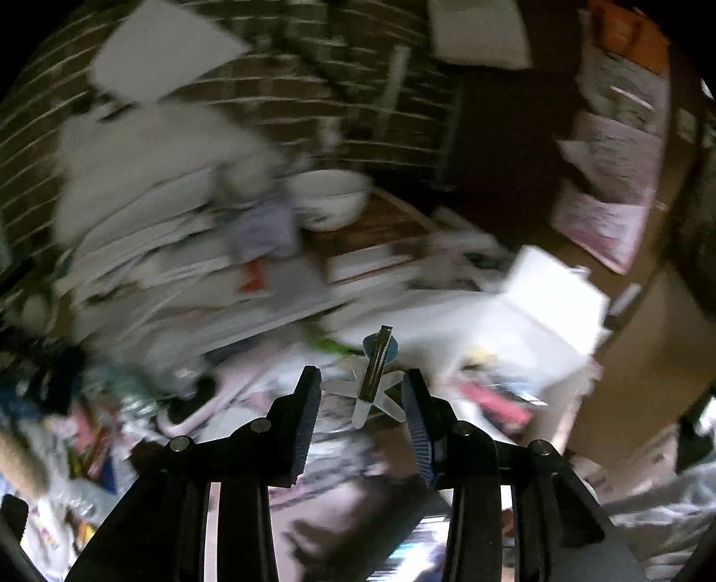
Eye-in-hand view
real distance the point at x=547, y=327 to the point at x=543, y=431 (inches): 4.7
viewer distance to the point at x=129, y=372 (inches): 8.9
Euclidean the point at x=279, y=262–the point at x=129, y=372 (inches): 9.7
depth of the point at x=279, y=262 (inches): 14.4
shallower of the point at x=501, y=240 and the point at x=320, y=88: point at x=320, y=88
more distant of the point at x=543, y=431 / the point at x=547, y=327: point at x=547, y=327
